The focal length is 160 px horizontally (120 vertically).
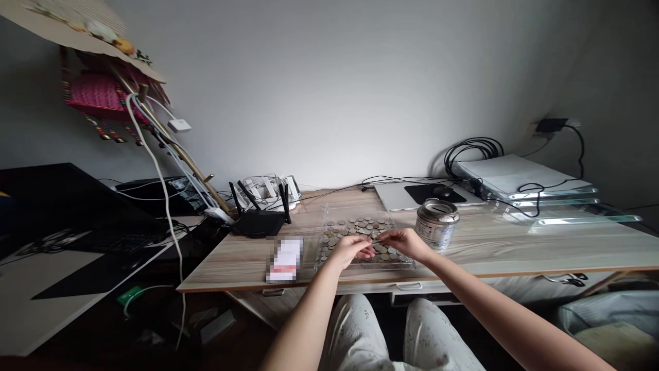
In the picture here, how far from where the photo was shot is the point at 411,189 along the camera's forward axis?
737 mm

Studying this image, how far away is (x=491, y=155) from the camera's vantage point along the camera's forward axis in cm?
83.1

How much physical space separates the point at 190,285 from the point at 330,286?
0.407 meters

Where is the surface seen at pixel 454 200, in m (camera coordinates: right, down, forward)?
(0.469, 0.088, 0.636)

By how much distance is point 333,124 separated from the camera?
1365mm

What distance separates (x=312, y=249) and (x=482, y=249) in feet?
1.531

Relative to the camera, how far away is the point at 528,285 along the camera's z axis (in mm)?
502

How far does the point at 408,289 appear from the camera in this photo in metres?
0.459

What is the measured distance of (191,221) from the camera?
84.4 centimetres

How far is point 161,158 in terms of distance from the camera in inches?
33.03

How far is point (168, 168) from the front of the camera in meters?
0.872

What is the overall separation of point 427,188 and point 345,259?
56.0 cm

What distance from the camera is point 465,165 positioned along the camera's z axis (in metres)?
0.774

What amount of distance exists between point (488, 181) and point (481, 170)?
106 mm

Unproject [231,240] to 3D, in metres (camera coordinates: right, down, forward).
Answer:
(-0.382, 0.275, 0.586)

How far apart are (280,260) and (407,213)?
1.454ft

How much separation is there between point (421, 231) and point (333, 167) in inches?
38.06

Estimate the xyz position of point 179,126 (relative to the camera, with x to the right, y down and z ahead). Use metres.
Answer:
(-0.578, -0.280, 0.591)
